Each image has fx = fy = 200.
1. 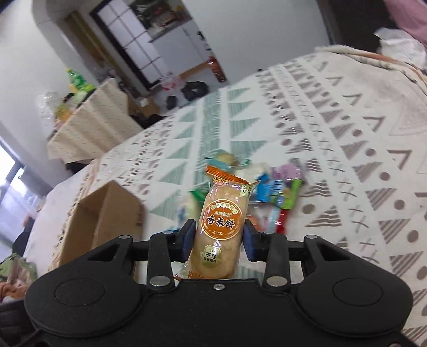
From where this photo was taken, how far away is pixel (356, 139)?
0.254 meters
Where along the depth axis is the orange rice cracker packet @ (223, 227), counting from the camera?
0.126 meters
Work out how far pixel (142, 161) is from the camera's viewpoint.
0.579 meters
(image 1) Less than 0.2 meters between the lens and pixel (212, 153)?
nope
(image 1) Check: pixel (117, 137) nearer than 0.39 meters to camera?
nope
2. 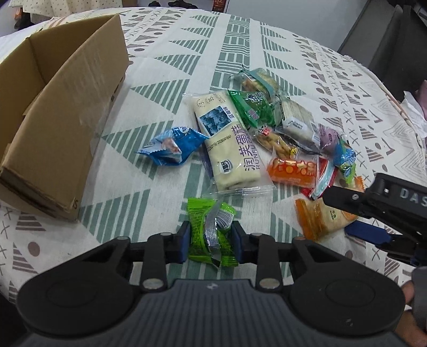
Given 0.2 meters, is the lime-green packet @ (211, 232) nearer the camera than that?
yep
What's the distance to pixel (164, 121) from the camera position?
0.204 meters
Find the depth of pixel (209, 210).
0.140 meters
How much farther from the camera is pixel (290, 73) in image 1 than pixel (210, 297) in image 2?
0.405 meters
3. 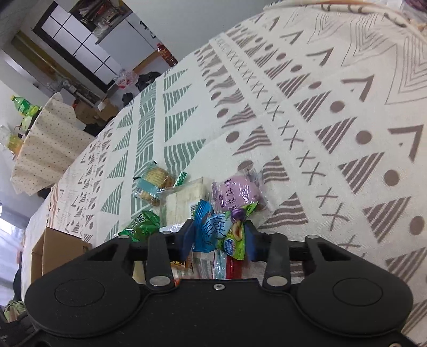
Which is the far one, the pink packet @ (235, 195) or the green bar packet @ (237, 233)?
the pink packet
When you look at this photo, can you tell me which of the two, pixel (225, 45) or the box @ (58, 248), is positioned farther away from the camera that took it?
pixel (225, 45)
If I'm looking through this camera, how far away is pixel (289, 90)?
0.218 meters
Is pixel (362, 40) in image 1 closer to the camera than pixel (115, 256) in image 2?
nope
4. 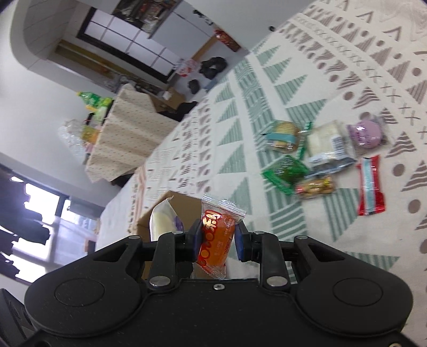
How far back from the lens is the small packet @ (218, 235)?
0.127 meters
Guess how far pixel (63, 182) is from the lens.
1.389 meters
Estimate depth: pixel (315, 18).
0.320 meters
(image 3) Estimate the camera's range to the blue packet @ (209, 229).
0.136 meters
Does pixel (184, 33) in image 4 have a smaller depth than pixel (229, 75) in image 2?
nope
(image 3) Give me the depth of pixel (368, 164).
0.135 meters
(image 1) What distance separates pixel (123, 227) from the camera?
0.306 meters
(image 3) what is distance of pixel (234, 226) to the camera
0.132 meters
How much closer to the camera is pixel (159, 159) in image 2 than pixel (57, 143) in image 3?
0.531 meters
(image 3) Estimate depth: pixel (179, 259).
0.094 meters
